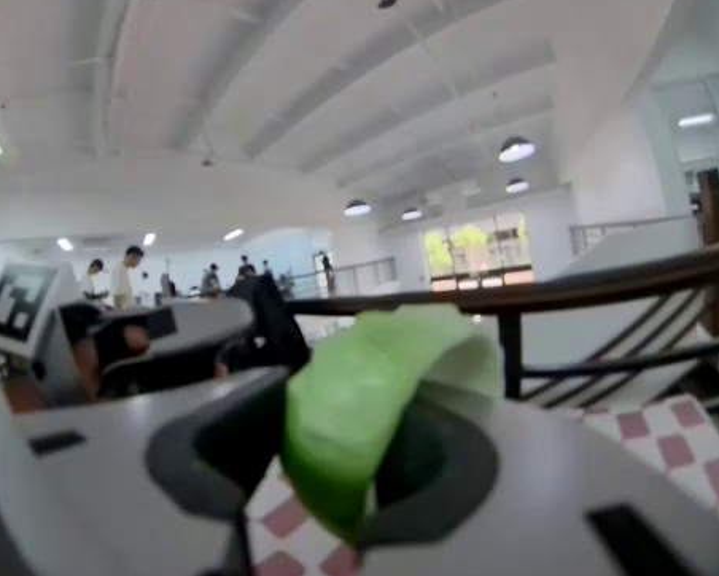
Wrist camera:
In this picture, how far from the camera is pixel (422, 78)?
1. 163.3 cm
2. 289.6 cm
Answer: 2. 289.6 cm
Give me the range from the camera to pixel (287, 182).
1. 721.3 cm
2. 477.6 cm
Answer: 2. 477.6 cm
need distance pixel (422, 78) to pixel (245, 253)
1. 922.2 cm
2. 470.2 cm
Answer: 2. 470.2 cm
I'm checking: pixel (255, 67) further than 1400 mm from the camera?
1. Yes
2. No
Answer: 1. Yes
